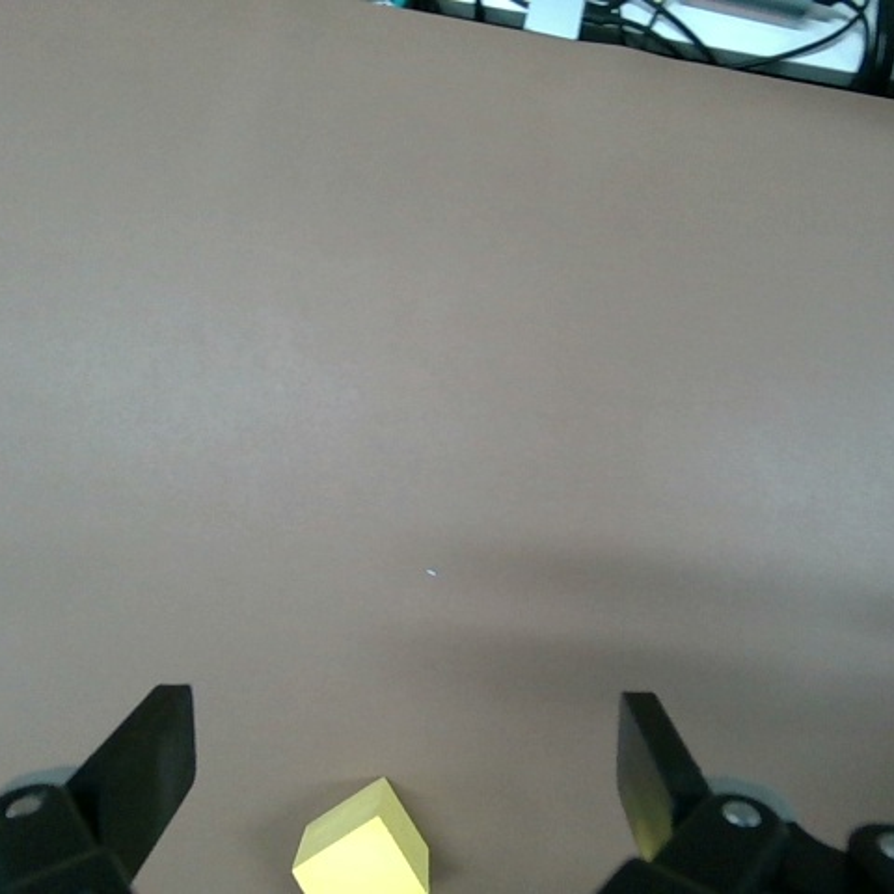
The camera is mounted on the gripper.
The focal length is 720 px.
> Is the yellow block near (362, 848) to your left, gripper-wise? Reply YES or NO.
YES
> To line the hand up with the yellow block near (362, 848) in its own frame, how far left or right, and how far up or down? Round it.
5 centimeters left, 20 centimeters down
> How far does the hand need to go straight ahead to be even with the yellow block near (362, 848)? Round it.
26 centimeters
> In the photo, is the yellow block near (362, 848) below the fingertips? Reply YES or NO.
YES
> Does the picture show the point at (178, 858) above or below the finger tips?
below
